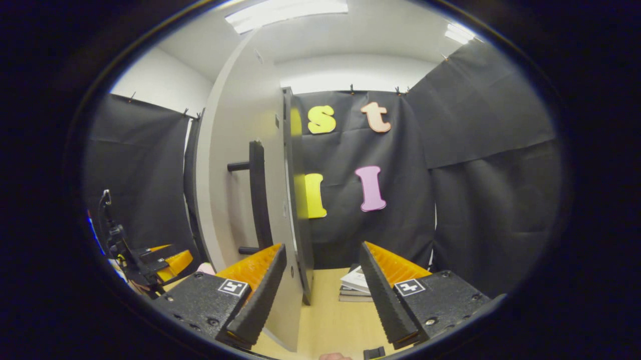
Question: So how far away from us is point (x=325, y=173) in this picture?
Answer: approx. 112.1 cm

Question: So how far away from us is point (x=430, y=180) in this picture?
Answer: approx. 109.2 cm

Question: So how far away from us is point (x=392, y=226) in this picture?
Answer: approx. 105.0 cm

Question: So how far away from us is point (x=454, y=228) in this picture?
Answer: approx. 80.8 cm

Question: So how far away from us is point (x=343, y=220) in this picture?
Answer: approx. 106.1 cm

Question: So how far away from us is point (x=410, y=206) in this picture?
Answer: approx. 106.6 cm

